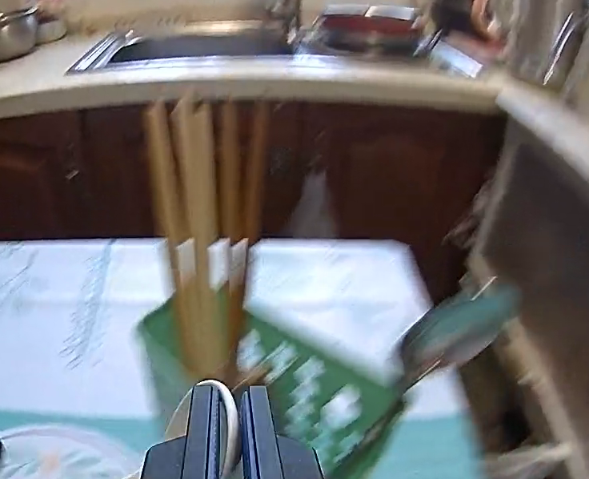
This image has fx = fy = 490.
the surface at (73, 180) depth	80.3 centimetres
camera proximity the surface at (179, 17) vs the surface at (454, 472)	the surface at (454, 472)
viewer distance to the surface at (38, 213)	82.3 centimetres
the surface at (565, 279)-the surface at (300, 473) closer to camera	the surface at (300, 473)
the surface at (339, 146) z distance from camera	84.5 centimetres
